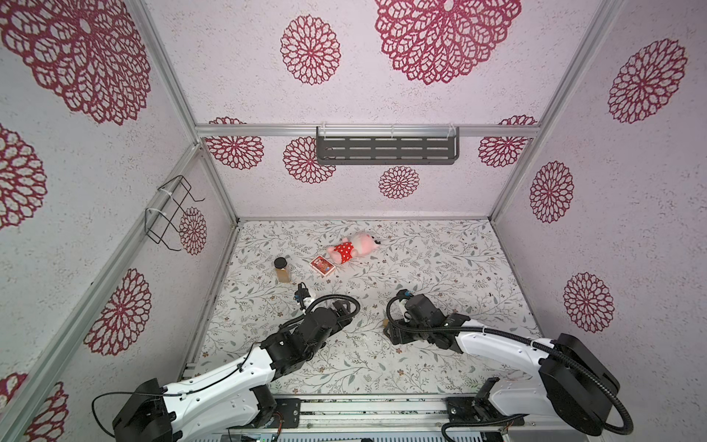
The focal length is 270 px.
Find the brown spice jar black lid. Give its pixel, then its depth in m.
(282, 273), 0.974 m
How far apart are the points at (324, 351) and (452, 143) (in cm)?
81.7
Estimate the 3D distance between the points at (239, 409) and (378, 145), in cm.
85.0
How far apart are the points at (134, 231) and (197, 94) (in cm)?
48.0
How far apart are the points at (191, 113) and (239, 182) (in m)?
0.292
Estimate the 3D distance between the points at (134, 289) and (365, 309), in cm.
66.8
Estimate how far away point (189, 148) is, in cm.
94.4
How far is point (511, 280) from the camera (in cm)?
103.3
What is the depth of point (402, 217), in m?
1.271
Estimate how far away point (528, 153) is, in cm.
100.5
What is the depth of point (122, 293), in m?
0.670
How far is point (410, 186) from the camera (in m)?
1.165
